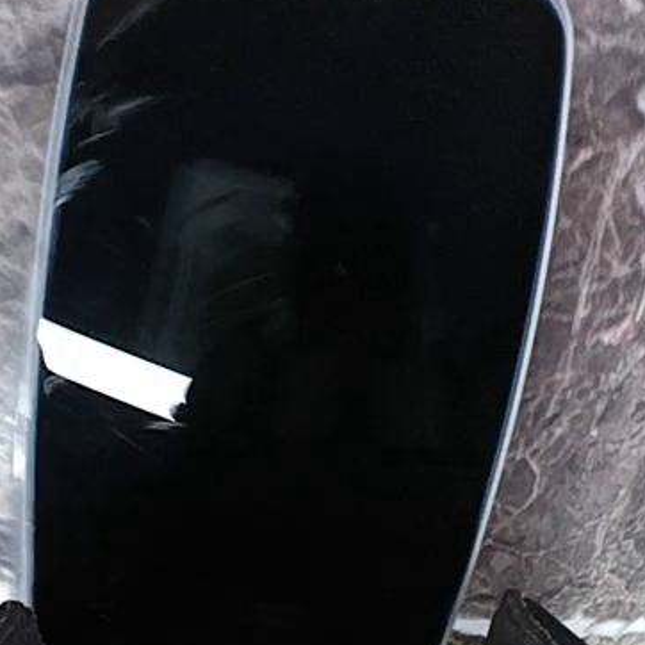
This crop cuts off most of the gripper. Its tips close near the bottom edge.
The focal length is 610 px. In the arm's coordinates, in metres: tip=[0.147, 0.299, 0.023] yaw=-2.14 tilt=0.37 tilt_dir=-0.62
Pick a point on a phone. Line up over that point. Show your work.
Phone: pixel (303, 177)
Going straight down, the gripper lands at: (266, 615)
Error right in the picture: about 0.006 m
Error up in the picture: about 0.076 m
Picture right, in the arm's axes = (cos(yaw), sin(yaw)) = (cos(-2.14), sin(-2.14)) = (-0.539, -0.842)
Picture up, in the arm's axes = (-sin(yaw), cos(yaw)) = (0.842, -0.539)
Move = error right * picture right + error up * picture up = 0.006 * (-0.539, -0.842) + 0.076 * (0.842, -0.539) = (0.061, -0.046) m
New position = tip + move = (0.147, 0.299) + (0.061, -0.046) = (0.208, 0.253) m
Length of the move = sqrt(0.061^2 + (-0.046)^2) = 0.076 m
Already lined up (within 0.02 m)? 0.076 >= 0.02, so no
